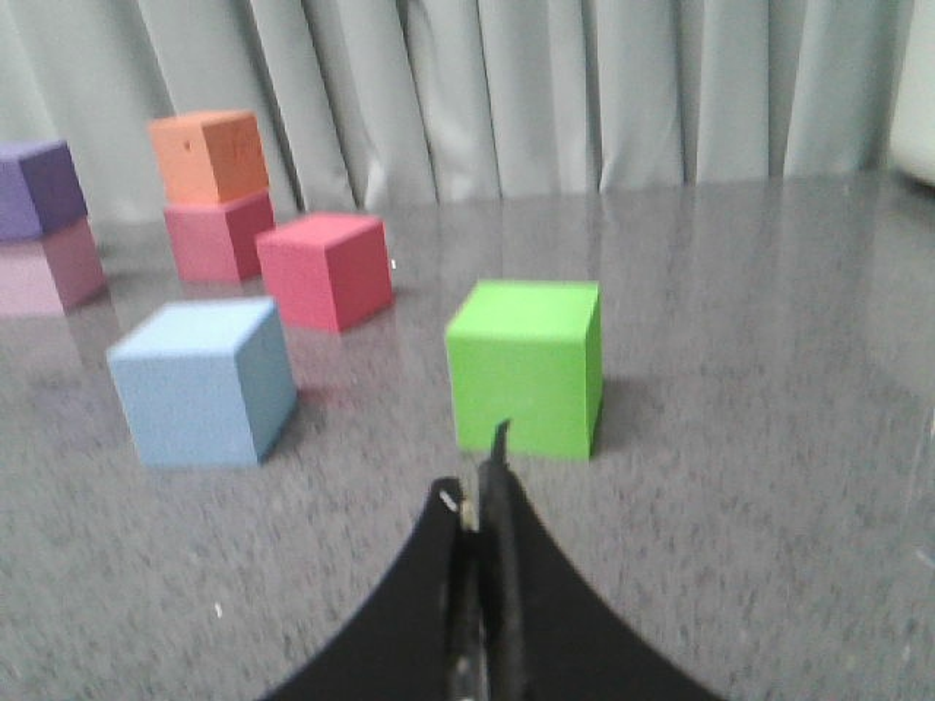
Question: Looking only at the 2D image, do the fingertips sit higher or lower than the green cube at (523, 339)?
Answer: lower

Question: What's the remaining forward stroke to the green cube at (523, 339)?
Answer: 18.7 cm

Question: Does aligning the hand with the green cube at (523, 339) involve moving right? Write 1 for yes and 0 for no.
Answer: 1

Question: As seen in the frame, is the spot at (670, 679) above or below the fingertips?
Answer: below

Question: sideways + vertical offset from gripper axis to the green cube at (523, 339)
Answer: right 2.1 cm; down 3.8 cm

